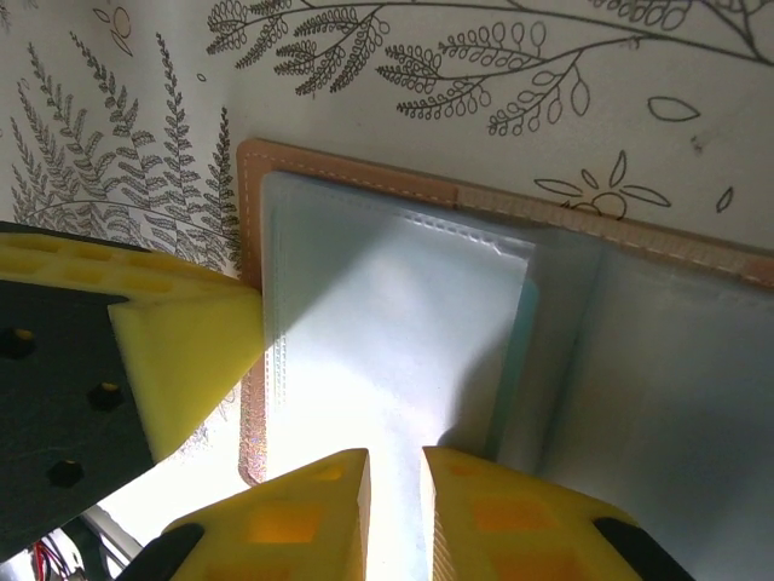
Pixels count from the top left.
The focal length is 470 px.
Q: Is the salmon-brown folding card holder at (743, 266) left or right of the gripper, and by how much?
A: Approximately 4.8 cm to the right.
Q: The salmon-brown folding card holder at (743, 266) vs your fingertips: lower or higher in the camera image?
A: In the camera image, the salmon-brown folding card holder at (743, 266) appears higher than the fingertips.
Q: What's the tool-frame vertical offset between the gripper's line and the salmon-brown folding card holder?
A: Offset is 4.7 cm up.
